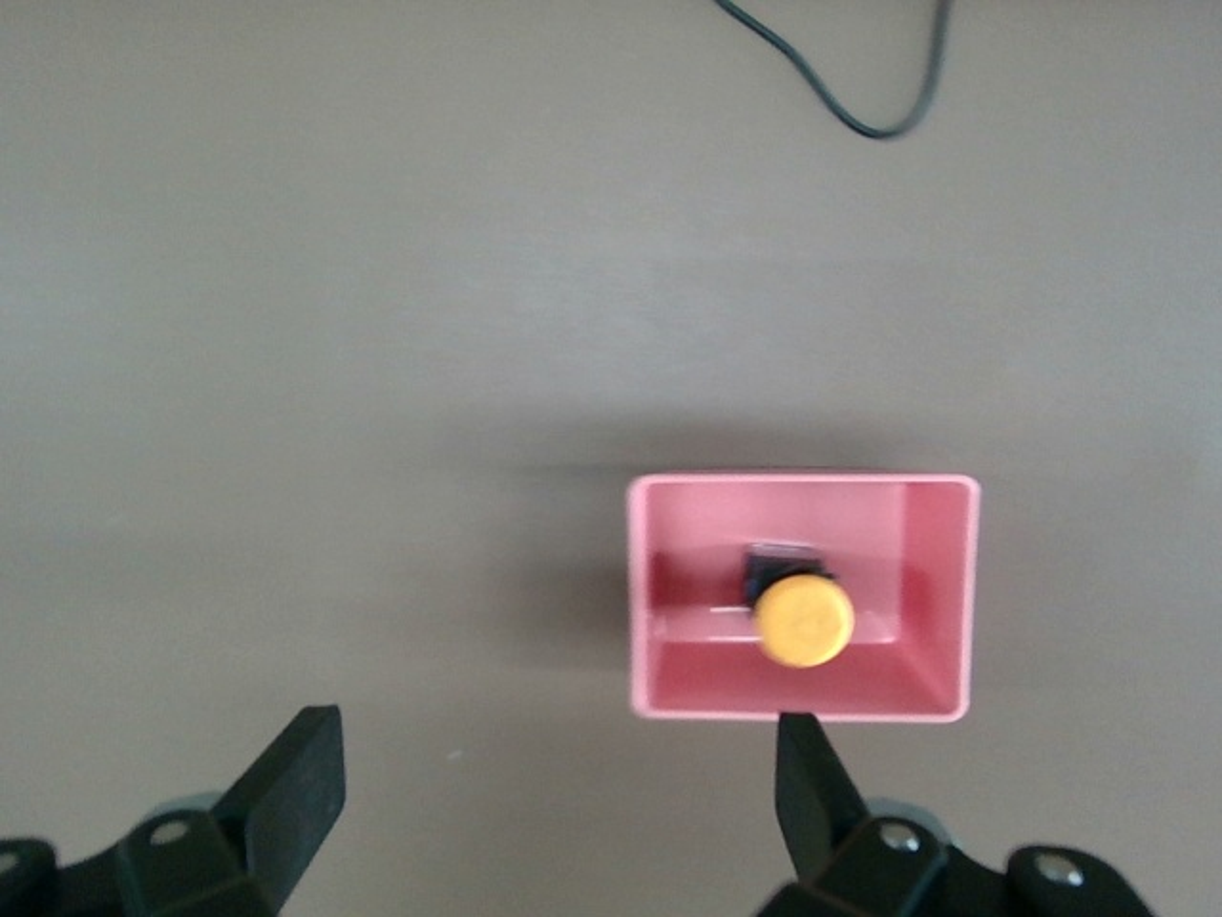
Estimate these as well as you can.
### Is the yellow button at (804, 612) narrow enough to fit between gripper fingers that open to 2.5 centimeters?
No

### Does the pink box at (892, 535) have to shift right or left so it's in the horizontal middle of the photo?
left

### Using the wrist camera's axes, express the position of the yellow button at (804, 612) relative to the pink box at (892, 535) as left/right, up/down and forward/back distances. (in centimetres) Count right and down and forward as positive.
(-6.4, 2.4, -7.5)

